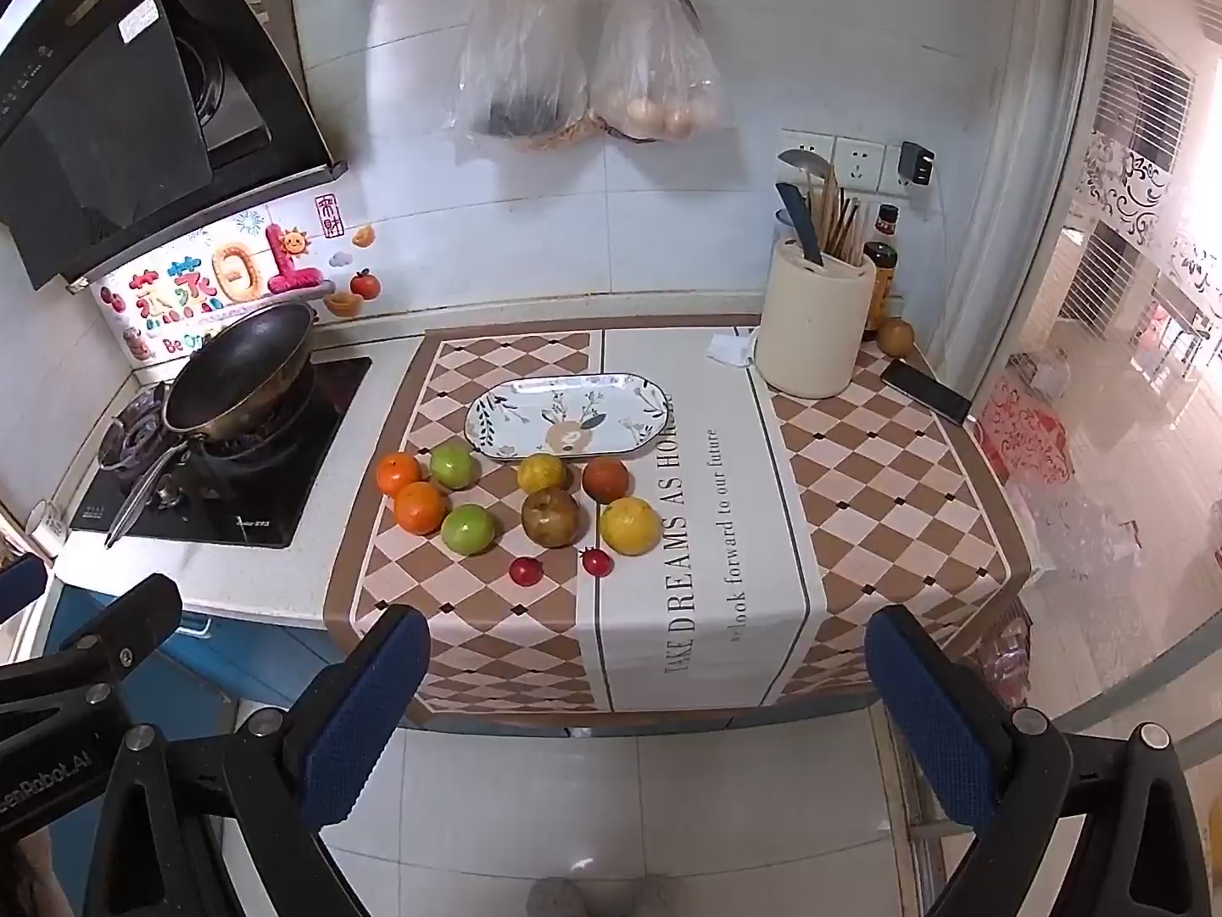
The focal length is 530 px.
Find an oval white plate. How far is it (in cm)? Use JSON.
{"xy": [610, 412], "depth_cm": 73.0}
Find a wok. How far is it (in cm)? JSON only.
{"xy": [237, 377], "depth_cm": 70.7}
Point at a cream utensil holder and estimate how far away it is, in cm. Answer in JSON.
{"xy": [812, 324], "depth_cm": 67.1}
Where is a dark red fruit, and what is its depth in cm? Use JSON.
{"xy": [525, 569], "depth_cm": 55.0}
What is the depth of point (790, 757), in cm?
109.4
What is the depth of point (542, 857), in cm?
92.5
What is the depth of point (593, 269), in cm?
84.2
